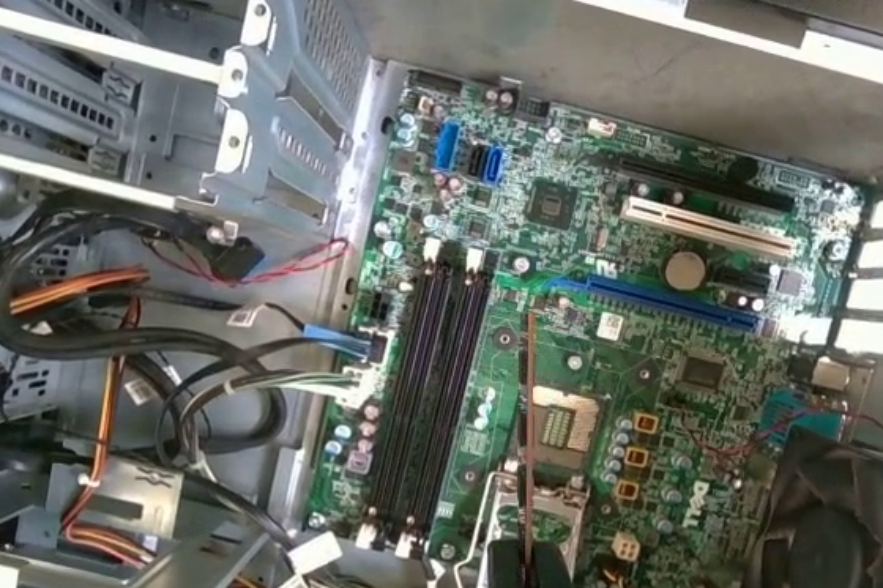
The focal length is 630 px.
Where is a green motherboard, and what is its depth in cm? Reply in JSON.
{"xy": [666, 256], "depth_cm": 31.7}
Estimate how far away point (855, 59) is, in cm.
16.3
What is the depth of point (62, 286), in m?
0.268
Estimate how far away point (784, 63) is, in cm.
22.5
